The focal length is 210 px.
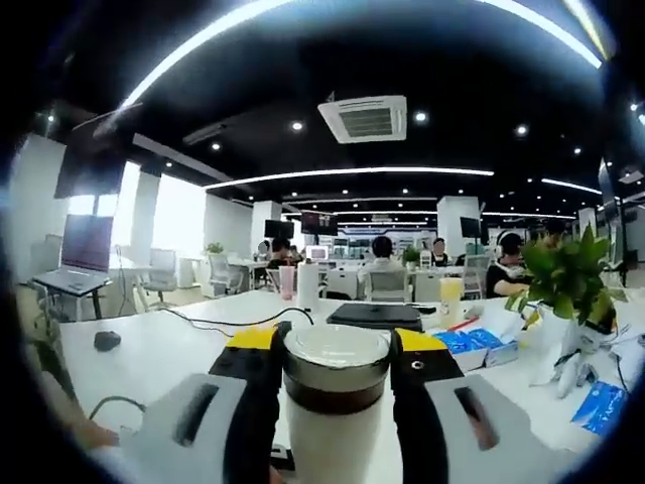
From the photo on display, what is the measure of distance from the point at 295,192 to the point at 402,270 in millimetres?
4447

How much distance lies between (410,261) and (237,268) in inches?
109.04

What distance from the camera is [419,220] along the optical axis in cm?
546.0

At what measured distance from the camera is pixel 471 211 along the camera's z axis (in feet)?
15.35

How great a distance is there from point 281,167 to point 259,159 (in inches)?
21.91

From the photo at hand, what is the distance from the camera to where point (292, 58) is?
1601 millimetres

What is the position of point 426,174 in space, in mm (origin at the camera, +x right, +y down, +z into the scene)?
(2062, -1327, 4268)

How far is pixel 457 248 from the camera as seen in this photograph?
461.4 cm

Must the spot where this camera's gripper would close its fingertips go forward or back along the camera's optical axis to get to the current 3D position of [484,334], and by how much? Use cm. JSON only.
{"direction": "forward", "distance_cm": 28.0}

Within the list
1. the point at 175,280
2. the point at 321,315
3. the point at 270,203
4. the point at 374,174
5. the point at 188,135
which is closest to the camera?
the point at 321,315

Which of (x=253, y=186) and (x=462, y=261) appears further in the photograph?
(x=253, y=186)

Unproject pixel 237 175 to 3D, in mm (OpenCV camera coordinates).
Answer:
(-2353, -1441, 4692)

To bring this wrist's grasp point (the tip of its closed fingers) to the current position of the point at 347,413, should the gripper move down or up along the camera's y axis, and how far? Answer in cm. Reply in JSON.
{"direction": "down", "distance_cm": 3.2}

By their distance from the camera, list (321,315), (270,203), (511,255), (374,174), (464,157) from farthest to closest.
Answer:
(270,203) → (374,174) → (464,157) → (511,255) → (321,315)

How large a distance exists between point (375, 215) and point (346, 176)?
1.44 m

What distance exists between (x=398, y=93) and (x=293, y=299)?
2.45 metres

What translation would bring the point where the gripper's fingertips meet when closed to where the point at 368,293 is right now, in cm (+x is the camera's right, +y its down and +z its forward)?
(37.3, 59.8, 214.6)

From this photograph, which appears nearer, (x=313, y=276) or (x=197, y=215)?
(x=313, y=276)

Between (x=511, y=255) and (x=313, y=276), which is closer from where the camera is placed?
(x=313, y=276)

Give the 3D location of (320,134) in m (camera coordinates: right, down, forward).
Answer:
(-0.199, -1.588, 3.108)

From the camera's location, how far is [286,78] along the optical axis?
1893 mm

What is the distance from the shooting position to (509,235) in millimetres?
1192

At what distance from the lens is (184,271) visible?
3.58 m

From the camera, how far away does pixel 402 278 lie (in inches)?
86.59

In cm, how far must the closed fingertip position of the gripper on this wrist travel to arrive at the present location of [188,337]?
58.7

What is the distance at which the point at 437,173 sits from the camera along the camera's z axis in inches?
164.11

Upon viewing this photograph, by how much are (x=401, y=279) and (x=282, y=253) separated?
51.41 inches
